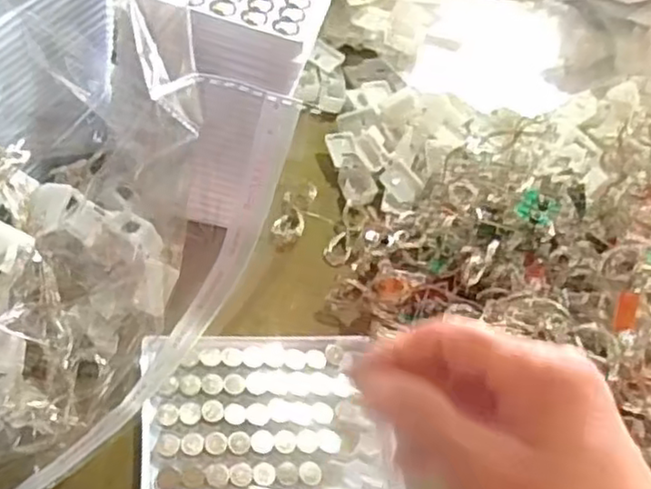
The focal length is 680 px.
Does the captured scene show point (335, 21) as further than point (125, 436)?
Yes

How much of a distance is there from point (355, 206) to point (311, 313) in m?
0.088

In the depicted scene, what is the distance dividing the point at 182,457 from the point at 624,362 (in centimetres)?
23.3

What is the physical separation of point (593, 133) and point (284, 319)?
0.264 meters

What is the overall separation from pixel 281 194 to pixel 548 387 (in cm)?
24.5

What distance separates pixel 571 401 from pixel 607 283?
18.0cm

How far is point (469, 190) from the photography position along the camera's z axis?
416 millimetres

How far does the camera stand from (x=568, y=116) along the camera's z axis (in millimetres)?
509

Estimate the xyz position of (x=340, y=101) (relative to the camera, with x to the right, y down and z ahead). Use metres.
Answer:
(0.007, -0.100, 0.498)

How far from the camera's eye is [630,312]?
0.385 meters

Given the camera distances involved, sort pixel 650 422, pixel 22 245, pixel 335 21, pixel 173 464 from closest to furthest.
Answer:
pixel 22 245
pixel 173 464
pixel 650 422
pixel 335 21

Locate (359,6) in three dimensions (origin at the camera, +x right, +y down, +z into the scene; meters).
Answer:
(0.021, -0.175, 0.532)

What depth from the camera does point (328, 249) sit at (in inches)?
16.71

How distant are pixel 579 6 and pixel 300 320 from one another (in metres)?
0.367

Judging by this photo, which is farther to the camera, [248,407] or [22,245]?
[248,407]

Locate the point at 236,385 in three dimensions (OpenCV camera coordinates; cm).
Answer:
(-4.7, 7.4, 34.7)

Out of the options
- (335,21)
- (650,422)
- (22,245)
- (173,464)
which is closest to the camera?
(22,245)

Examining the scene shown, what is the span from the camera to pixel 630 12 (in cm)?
56.5

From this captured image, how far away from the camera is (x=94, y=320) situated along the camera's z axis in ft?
1.031

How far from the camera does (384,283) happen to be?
15.17 inches

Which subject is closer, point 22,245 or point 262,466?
point 22,245

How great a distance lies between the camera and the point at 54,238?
0.309 metres

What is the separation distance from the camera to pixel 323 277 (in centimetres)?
41.2
